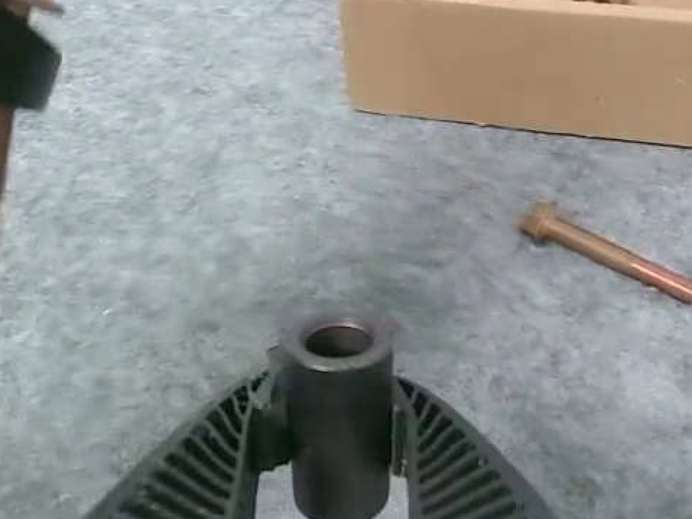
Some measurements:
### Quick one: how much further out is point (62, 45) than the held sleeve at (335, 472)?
25.5 cm.

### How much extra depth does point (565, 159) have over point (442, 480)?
That's about 21.1 cm.

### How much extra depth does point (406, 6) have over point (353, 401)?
I'd say 16.5 cm.

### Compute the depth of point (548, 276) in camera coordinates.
Around 27.3 cm.

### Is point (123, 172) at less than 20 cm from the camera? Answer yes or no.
No.

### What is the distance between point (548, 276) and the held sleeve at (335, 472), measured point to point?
Estimated: 17.8 cm.

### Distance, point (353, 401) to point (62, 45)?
Looks like 33.8 cm.

